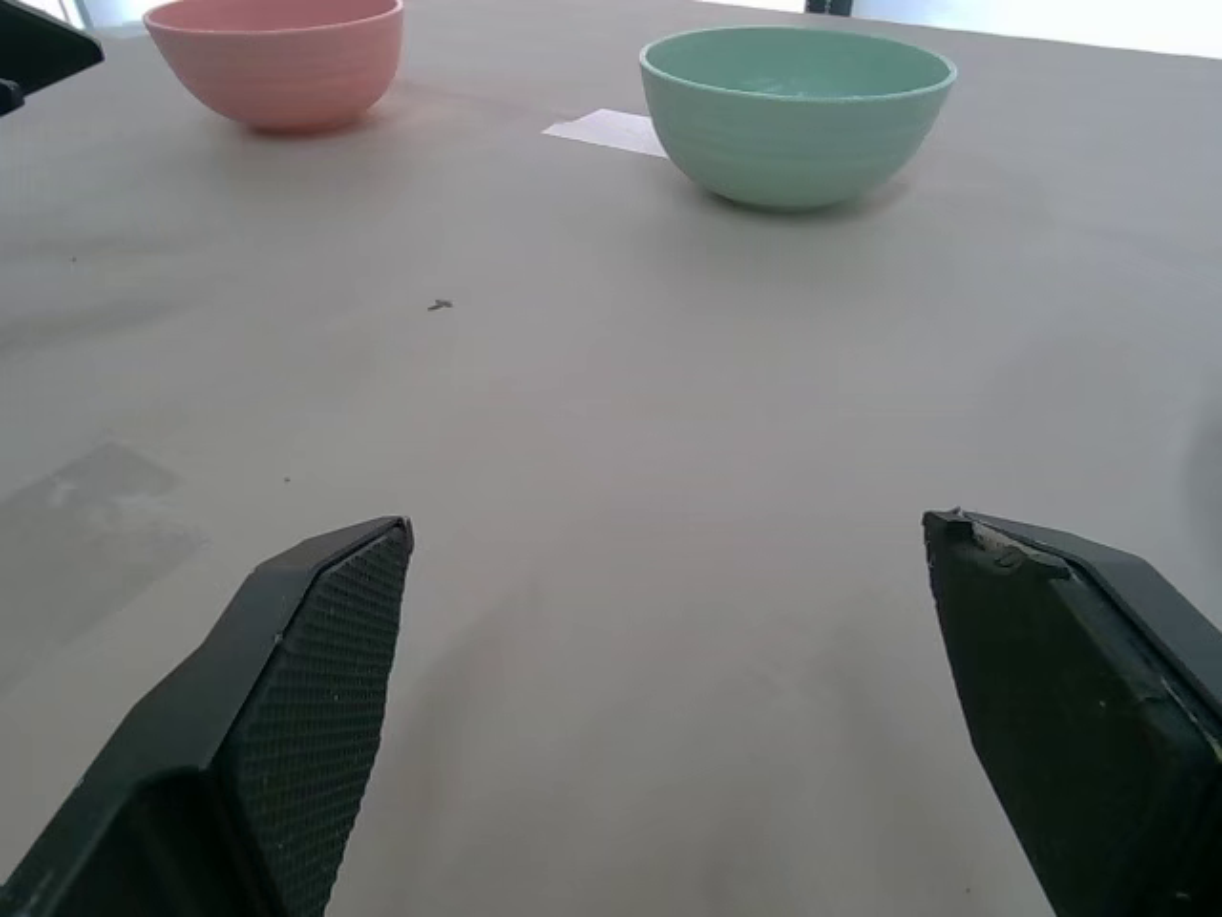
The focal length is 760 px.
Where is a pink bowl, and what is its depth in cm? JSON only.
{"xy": [277, 58], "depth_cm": 35.2}
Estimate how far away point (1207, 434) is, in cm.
20.4
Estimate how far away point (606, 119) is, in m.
0.423
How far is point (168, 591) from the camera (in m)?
0.166
